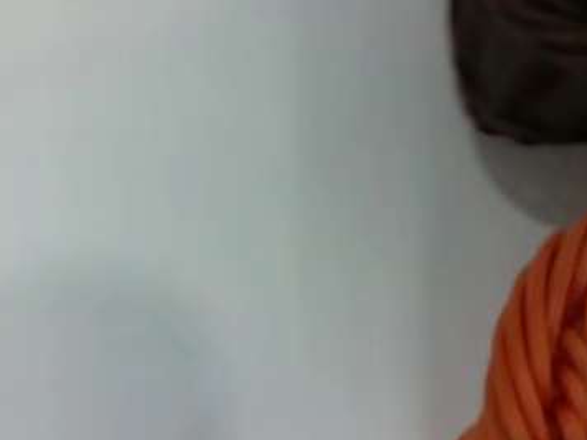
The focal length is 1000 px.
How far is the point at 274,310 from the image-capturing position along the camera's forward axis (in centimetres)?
27.4

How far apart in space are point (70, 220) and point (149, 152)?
1.16 inches

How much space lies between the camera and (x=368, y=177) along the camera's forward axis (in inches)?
11.38

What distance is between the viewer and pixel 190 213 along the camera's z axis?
0.28 metres

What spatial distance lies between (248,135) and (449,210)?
0.06 m

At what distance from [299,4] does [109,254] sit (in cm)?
9.6

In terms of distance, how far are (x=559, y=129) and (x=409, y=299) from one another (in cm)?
6.2

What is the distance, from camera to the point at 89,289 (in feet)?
0.88

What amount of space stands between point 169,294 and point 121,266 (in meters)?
0.01

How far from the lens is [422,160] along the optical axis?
29.3cm

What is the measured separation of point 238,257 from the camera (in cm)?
27.7

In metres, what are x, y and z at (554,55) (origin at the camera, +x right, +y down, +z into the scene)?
(0.056, -0.035, 0.216)

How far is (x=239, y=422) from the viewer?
0.866ft

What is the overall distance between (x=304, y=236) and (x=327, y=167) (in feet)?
0.07

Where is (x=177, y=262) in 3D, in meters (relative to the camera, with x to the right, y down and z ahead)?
(-0.032, 0.012, 0.274)

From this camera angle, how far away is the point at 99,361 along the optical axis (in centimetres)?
26.3

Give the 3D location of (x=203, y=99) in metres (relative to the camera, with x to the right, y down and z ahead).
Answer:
(-0.026, -0.035, 0.289)

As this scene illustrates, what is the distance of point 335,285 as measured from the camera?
10.95 inches
